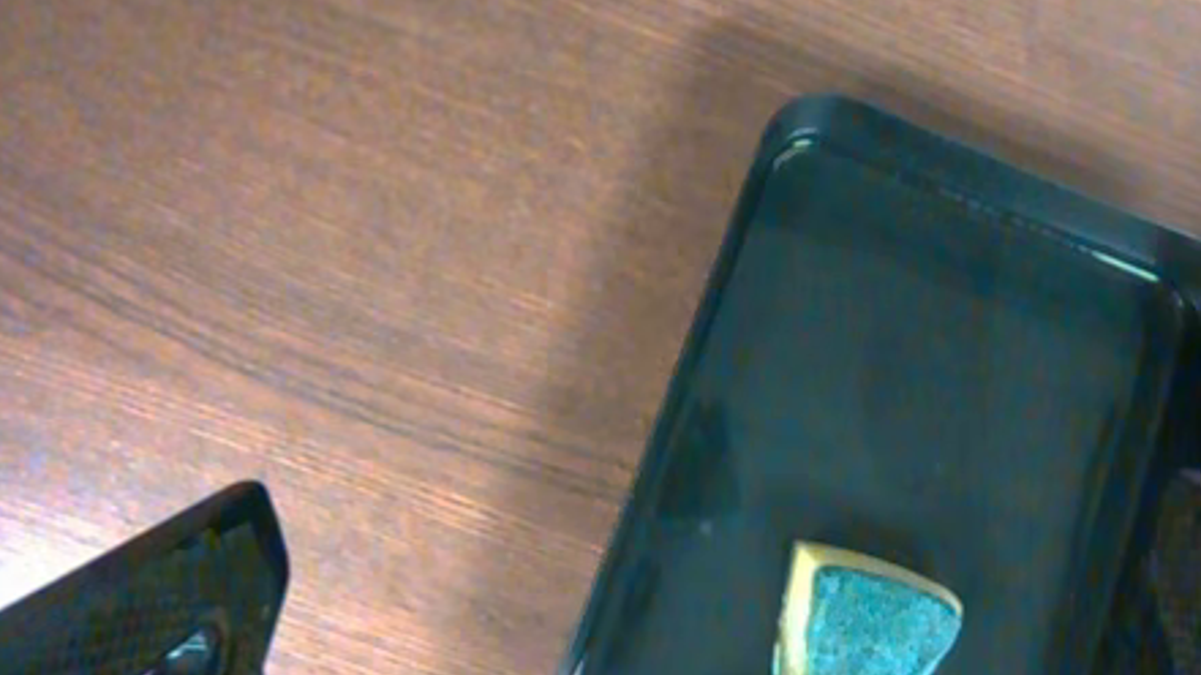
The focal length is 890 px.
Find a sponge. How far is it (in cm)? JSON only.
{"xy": [870, 616], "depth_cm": 28.2}
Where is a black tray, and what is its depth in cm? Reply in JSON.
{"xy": [973, 347], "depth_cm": 33.2}
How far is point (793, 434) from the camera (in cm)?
32.0
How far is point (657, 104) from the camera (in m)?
0.34
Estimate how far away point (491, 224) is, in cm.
32.5
